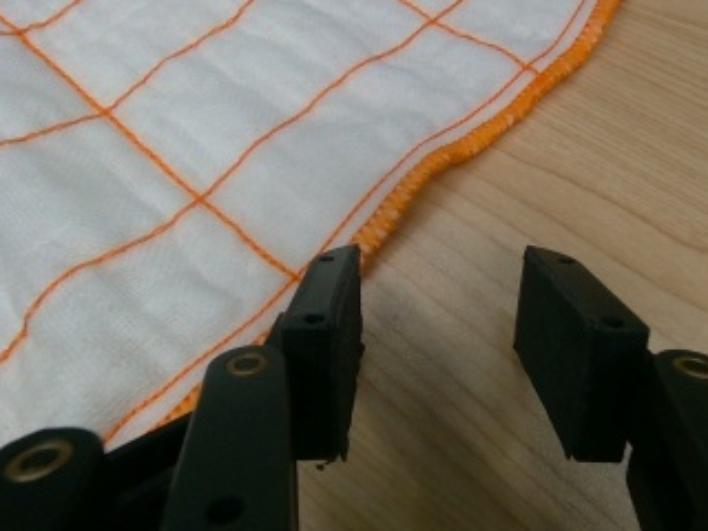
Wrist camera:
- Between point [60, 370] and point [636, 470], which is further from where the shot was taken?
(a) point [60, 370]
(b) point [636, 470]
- a
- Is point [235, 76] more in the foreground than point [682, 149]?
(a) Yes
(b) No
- b
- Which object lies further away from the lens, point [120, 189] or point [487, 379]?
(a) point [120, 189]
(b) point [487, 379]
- a
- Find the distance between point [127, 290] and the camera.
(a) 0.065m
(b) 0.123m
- b
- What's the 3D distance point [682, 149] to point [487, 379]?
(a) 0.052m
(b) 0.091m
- b
